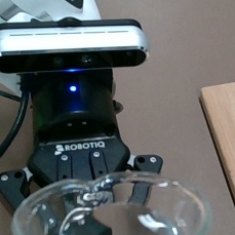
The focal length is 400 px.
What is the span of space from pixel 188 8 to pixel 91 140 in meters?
0.42

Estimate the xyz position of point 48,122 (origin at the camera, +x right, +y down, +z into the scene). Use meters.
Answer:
(-0.047, 0.003, 0.283)

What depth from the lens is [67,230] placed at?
14.2cm

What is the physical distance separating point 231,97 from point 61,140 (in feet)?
0.90

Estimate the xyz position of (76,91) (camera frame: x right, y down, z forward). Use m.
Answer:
(-0.029, -0.018, 0.289)

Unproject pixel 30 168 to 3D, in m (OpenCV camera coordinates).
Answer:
(-0.058, 0.035, 0.277)

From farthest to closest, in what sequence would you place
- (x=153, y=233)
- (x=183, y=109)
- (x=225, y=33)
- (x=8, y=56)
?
(x=225, y=33) → (x=183, y=109) → (x=8, y=56) → (x=153, y=233)

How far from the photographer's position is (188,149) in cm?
47.0

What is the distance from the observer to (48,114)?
285 mm

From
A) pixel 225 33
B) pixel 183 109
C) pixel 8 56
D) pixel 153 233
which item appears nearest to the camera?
pixel 153 233

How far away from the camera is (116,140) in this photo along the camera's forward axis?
0.29m

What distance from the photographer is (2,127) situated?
0.52 metres

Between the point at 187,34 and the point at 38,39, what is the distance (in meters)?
0.38

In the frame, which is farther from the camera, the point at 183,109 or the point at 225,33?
the point at 225,33

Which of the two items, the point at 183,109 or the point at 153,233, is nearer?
the point at 153,233

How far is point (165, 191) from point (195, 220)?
0.02 m

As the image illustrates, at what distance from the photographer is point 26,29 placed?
26.6 centimetres

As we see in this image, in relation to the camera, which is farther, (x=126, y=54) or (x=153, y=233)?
(x=126, y=54)

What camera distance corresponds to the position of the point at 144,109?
515 millimetres

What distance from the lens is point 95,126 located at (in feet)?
0.94

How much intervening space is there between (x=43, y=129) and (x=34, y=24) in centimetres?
7.3

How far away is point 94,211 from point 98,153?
128mm

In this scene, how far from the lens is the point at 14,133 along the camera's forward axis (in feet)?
1.10
